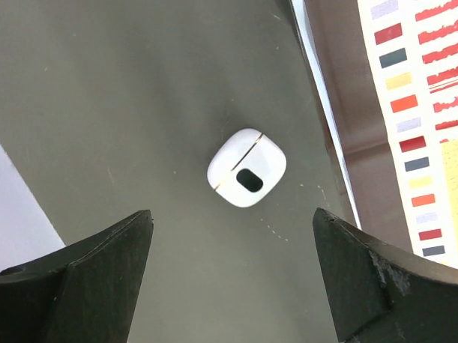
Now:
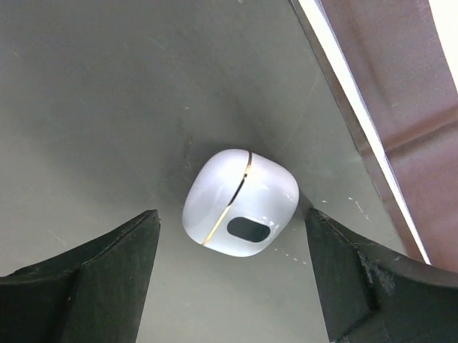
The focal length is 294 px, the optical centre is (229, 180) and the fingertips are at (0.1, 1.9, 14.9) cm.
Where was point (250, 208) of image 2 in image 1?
[253, 165]
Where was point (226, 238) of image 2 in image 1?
[233, 184]
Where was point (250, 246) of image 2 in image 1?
[247, 194]
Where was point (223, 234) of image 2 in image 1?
[232, 180]
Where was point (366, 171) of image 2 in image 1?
[331, 168]
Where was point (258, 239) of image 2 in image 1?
[254, 189]
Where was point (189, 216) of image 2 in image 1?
[212, 168]
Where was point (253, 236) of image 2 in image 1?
[251, 186]
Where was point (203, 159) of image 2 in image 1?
[232, 131]
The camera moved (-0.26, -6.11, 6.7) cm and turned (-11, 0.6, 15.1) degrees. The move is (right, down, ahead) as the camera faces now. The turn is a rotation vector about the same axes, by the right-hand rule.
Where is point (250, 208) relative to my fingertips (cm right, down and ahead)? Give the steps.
Same point in image 1: (253, 165)
Lens distortion: small
With the camera's turn undone = (253, 165) rotated by (11, -0.6, -15.1) degrees = (238, 102)
Parallax in y = 102 − 208 = -106 px
Pixels from centre = 102 − 180 = -78 px
Depth = (focal length × move down − pixels from centre × move ahead) ÷ parallax = (294 × (-6.11) − (-78) × 6.7) ÷ (-106) = (-1796.34 − (-522.6)) ÷ (-106) = -1273.74 ÷ (-106) = 12.0 cm
Right of the camera = (x − centre x) × depth ÷ focal length = (250 − 229) × 12.0 ÷ 294 = 0.9 cm
Down from the camera = (y − centre y) × depth ÷ focal length = (208 − 180) × 12.0 ÷ 294 = 1.1 cm
Offset = (right, down, depth) − fingertips = (0.9, 1.1, 12.0) − (0.1, 1.9, 14.9) = (0.8, -0.8, -2.9) cm
Is that point where the fingertips would close? no
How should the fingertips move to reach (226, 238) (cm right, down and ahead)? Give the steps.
Same point in image 1: (233, 184)
Lens distortion: small
With the camera's turn undone = (233, 184) rotated by (11, -0.6, -15.1) degrees = (223, 127)
Parallax in y = 127 − 238 = -111 px
Pixels from centre = 127 − 180 = -53 px
Depth = (focal length × move down − pixels from centre × move ahead) ÷ parallax = (294 × (-6.11) − (-53) × 6.7) ÷ (-111) = (-1796.34 − (-355.1)) ÷ (-111) = -1441.24 ÷ (-111) = 13.0 cm
Right of the camera = (x − centre x) × depth ÷ focal length = (226 − 229) × 13.0 ÷ 294 = -0.1 cm
Down from the camera = (y − centre y) × depth ÷ focal length = (238 − 180) × 13.0 ÷ 294 = 2.6 cm
Offset = (right, down, depth) − fingertips = (-0.1, 2.6, 13.0) − (0.1, 1.9, 14.9) = (-0.2, 0.7, -1.9) cm
Is that point where the fingertips would close? maybe
